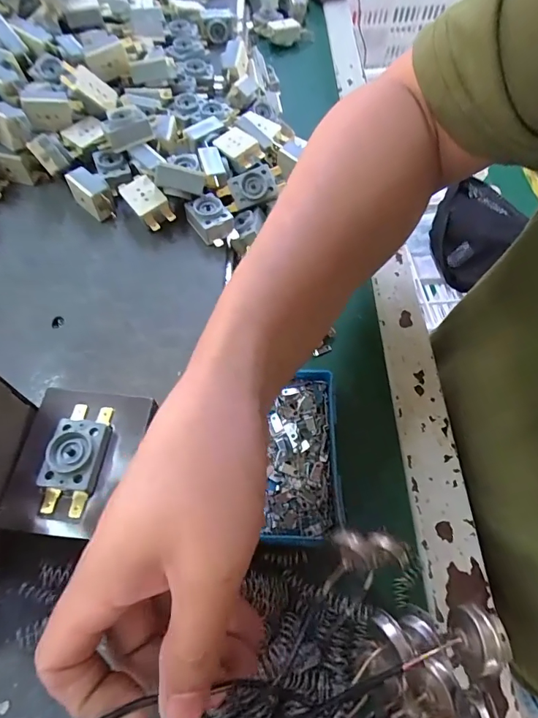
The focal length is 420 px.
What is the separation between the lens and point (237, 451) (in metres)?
0.145

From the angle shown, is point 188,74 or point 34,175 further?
point 188,74

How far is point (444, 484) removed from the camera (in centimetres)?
28.6

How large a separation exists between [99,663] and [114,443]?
0.107 metres

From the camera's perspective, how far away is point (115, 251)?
0.334 m

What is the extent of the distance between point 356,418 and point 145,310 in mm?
188

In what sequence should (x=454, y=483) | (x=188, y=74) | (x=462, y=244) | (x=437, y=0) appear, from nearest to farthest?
1. (x=454, y=483)
2. (x=188, y=74)
3. (x=462, y=244)
4. (x=437, y=0)

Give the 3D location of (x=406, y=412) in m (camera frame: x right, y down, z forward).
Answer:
(0.102, 0.040, 0.311)

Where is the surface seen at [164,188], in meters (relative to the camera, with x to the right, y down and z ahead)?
(-0.083, -0.136, 0.331)

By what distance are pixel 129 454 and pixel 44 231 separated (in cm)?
22.2

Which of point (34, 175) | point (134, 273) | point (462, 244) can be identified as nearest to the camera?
point (134, 273)

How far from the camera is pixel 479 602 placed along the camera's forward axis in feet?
0.822

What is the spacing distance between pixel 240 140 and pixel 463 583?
37.1cm

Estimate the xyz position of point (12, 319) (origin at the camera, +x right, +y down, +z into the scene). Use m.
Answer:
(-0.190, -0.029, 0.308)

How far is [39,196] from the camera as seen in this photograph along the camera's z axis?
0.366 meters

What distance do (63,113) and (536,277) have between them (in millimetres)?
404

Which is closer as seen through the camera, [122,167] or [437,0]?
[122,167]

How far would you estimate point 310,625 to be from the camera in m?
0.238

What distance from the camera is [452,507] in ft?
0.914

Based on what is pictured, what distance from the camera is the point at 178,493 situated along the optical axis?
5.33 inches

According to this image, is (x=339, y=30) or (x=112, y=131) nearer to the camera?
(x=112, y=131)

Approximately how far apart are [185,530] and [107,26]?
537 mm

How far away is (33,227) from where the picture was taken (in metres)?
0.347
